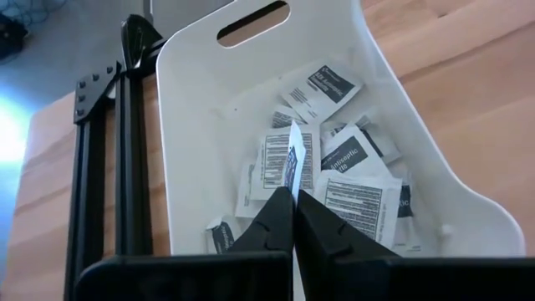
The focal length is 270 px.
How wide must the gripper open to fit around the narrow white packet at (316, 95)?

That'd be about 5.2 cm.

